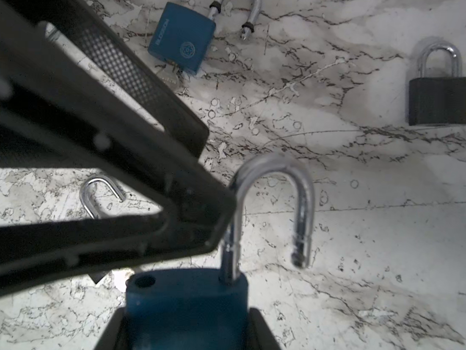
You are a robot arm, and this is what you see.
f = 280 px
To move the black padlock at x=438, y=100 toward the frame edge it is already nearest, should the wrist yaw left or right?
left
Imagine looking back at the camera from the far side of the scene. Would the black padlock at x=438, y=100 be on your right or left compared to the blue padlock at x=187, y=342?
left
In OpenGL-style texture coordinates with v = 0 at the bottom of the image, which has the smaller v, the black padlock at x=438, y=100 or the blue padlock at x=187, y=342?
the blue padlock
